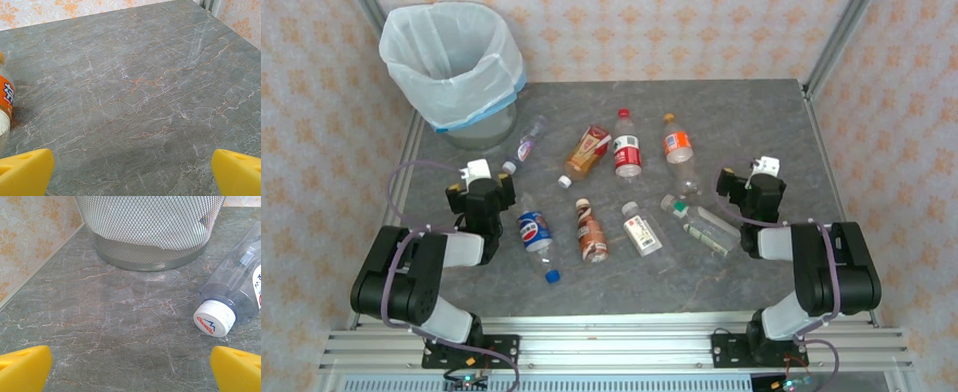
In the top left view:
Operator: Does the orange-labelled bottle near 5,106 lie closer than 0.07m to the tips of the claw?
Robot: no
